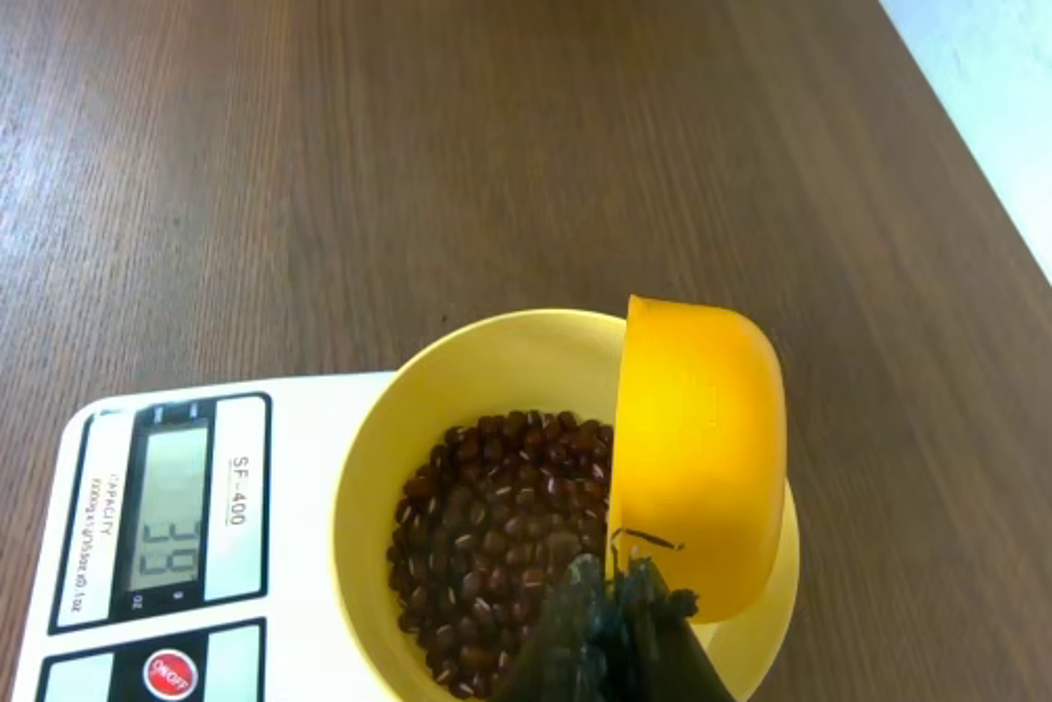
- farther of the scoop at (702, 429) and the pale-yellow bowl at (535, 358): The pale-yellow bowl.
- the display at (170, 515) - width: 1.9 centimetres.
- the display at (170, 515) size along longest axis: 4.9 centimetres.
